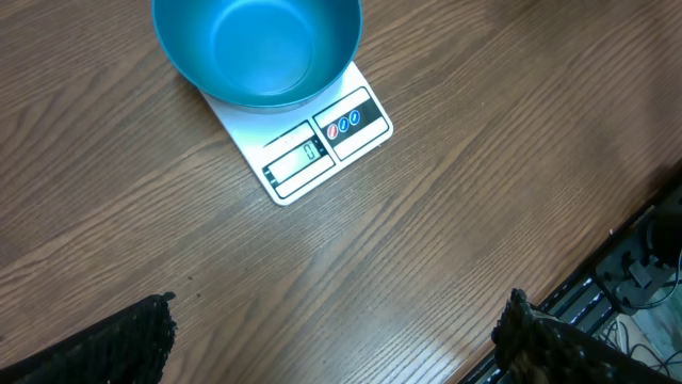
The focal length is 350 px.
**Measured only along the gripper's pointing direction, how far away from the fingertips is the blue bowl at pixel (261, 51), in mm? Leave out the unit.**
302

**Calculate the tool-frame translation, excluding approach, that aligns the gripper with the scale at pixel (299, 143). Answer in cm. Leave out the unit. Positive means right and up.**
(-4.3, -3.9)

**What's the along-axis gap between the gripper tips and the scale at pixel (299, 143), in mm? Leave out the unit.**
271

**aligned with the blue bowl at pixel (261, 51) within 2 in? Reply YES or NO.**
NO.

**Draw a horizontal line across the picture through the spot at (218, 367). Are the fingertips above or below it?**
Above.

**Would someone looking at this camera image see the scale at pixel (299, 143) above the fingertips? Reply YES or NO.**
YES.

